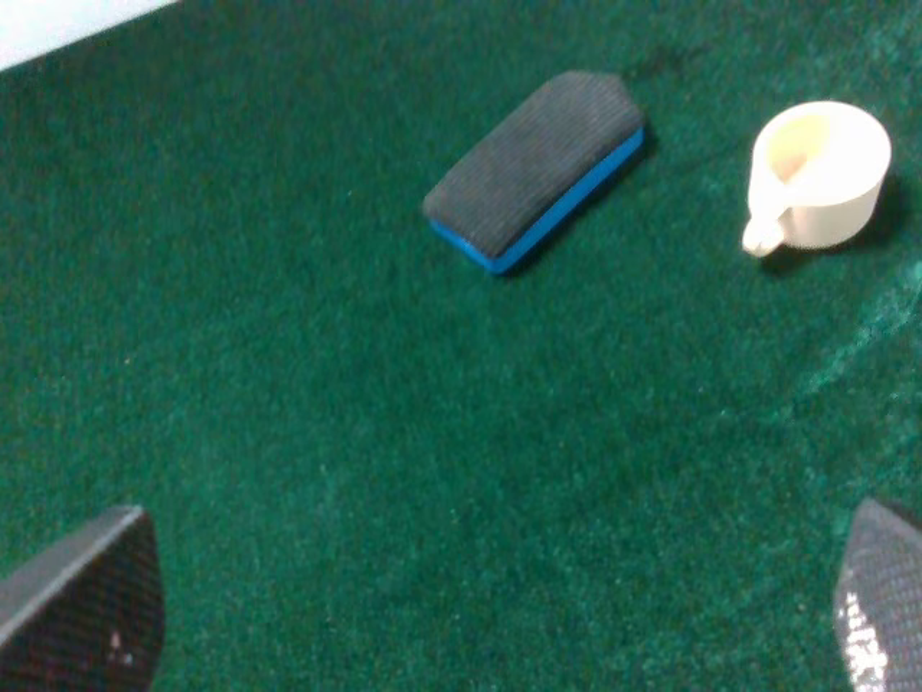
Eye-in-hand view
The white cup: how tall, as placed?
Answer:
I'd say 4.1 centimetres.
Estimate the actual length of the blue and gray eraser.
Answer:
Approximately 11.7 centimetres.
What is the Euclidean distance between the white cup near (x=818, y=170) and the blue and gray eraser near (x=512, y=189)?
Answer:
About 14.2 centimetres, straight-line.
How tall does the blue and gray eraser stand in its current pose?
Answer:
It stands 3.1 centimetres high.
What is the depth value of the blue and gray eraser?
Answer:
It's about 41.7 centimetres away.
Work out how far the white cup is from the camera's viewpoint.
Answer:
40.9 centimetres, roughly.
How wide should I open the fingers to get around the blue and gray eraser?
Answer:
I'd estimate 5.6 centimetres.
